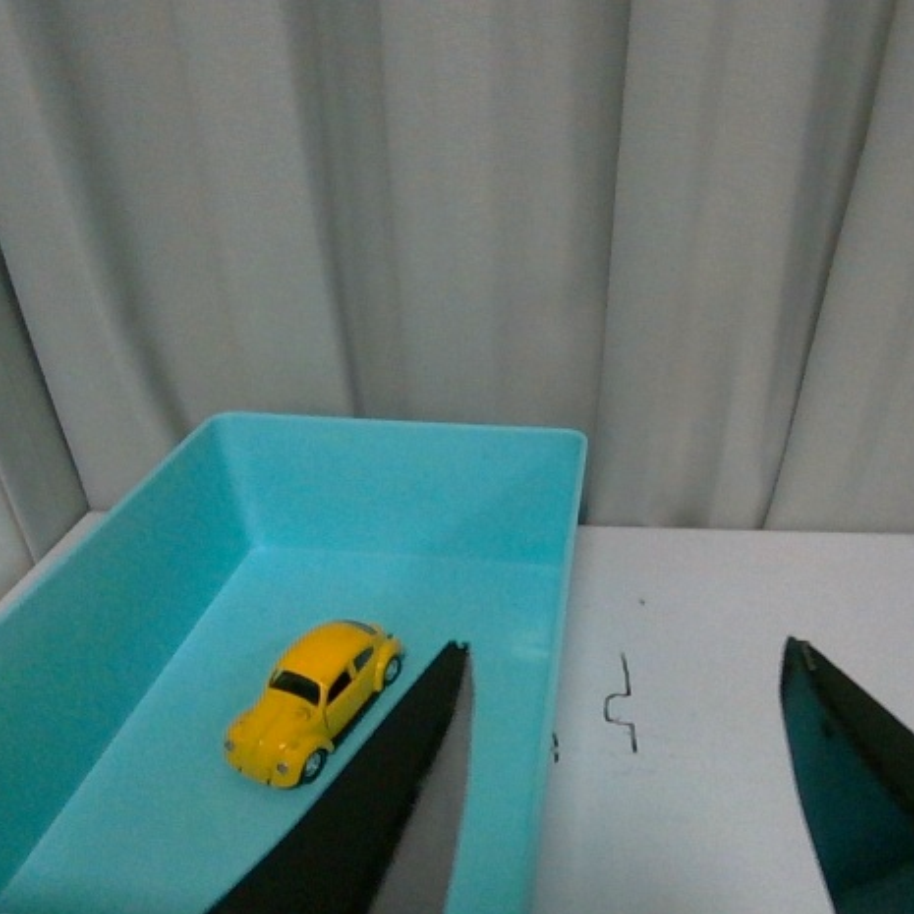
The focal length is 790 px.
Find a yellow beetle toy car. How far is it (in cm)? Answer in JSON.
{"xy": [342, 661], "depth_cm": 39.9}
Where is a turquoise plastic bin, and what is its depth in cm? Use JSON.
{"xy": [77, 795], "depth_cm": 37.6}
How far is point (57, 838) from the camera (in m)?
0.357
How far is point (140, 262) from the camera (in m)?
0.480
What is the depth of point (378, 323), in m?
0.496
